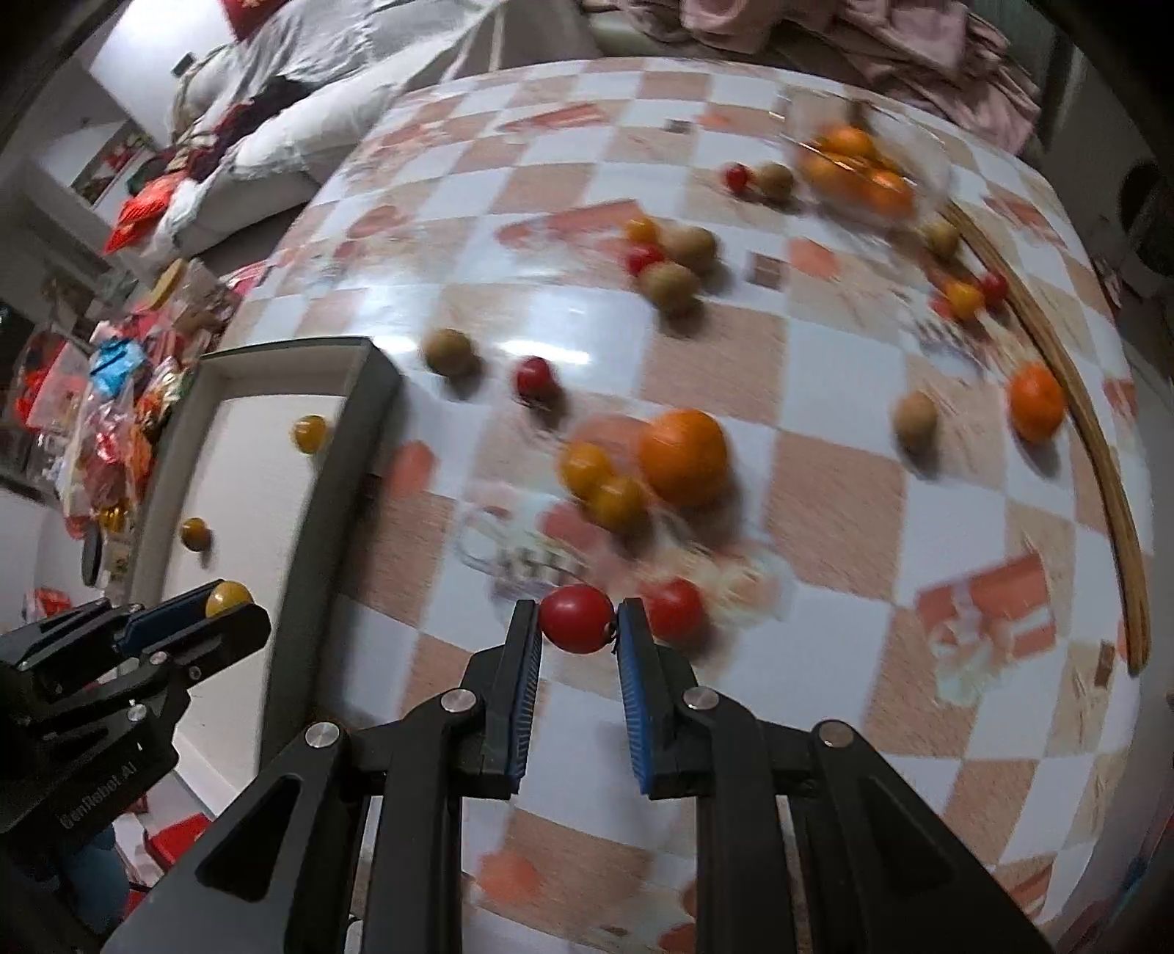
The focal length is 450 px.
Pushing the red tomato seen at (577, 614) to the bowl seen at (899, 187) moves it, in depth from the camera, farther
From the big orange seen at (682, 455), the spot where the bowl seen at (899, 187) is lies, in the camera's frame, 0.153 m to the right, 0.169 m up and 0.007 m forward.
The bowl seen at (899, 187), compared to the red tomato seen at (577, 614), appears on the right side in the image.
Sliding the red tomato seen at (577, 614) over to the bowl seen at (899, 187) would move it in the image in this vertical direction: up.
